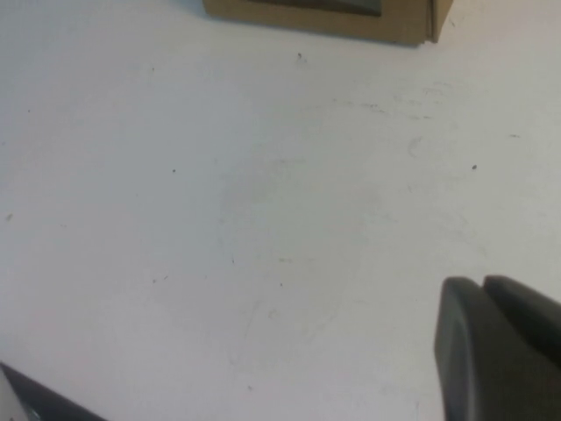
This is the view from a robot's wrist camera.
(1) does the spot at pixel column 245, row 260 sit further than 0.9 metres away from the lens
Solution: No
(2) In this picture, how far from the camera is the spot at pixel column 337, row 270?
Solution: 45.9 centimetres
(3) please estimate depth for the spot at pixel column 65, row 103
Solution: 64.6 centimetres
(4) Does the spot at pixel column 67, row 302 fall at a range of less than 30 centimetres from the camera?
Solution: No
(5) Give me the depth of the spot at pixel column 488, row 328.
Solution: 8.7 centimetres
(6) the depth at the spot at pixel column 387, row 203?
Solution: 48.4 centimetres
